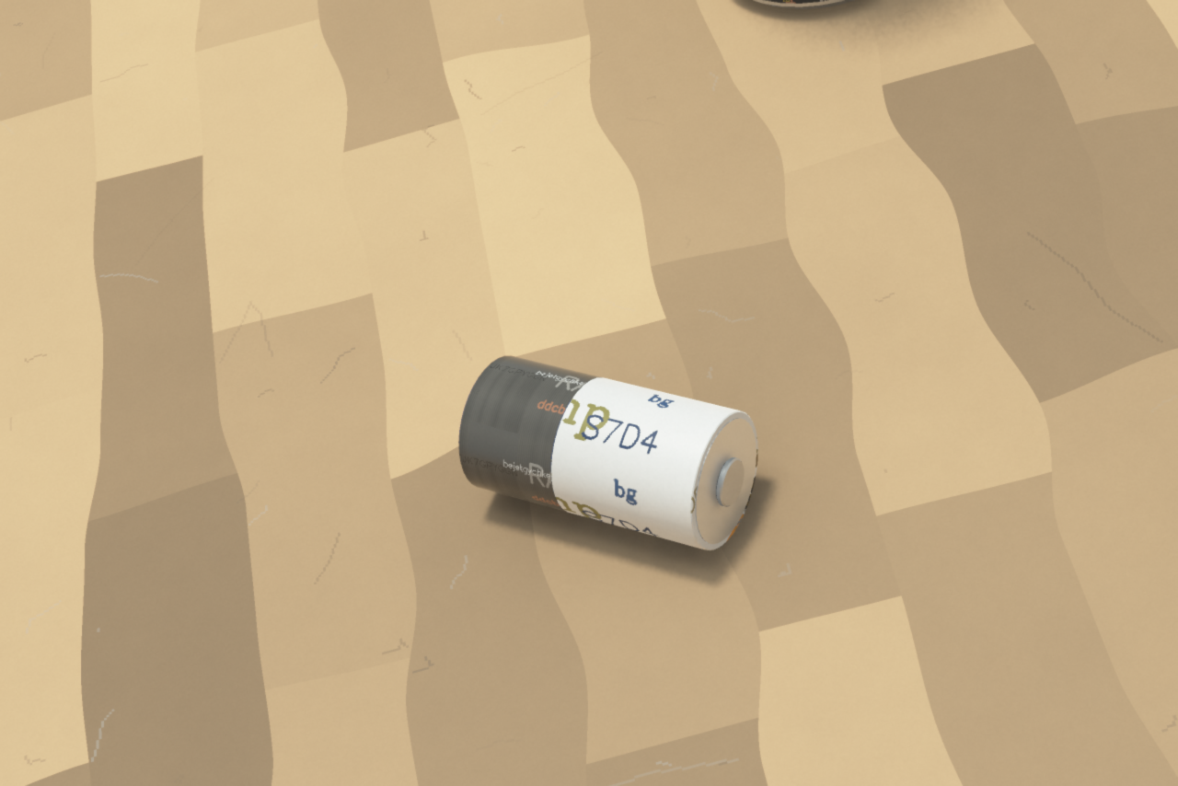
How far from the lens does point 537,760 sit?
16.06 inches

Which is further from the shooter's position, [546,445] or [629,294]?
[629,294]

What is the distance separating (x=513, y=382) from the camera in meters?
0.43

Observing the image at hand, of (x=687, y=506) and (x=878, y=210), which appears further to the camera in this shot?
(x=878, y=210)

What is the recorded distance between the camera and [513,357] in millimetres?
444

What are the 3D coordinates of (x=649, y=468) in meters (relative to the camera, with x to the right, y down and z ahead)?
(0.011, 0.014, 0.417)

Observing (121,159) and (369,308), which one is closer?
(369,308)

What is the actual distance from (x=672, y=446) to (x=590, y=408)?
0.02 m

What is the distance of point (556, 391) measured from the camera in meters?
0.43

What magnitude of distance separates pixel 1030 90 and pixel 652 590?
0.15 m

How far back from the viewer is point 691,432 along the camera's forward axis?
41.7 centimetres

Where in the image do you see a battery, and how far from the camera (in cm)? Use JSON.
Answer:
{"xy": [609, 451], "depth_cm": 42.1}

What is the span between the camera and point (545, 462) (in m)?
0.43

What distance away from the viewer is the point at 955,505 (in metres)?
0.42

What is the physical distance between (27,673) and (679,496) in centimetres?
13.3

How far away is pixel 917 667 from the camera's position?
1.323 feet

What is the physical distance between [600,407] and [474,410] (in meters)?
0.03

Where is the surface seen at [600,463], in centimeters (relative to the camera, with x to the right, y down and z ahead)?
(0.2, 1.3, 42.2)
